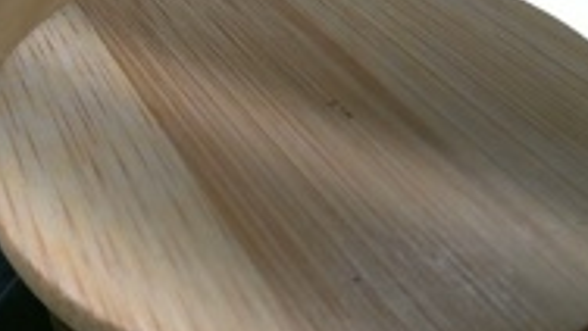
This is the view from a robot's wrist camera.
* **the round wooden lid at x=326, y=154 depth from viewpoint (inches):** 2.7
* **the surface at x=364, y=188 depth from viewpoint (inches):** 2.6
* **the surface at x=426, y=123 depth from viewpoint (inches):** 2.9
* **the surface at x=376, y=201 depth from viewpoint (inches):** 2.6
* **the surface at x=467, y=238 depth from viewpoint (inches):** 2.5
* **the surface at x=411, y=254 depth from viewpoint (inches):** 2.4
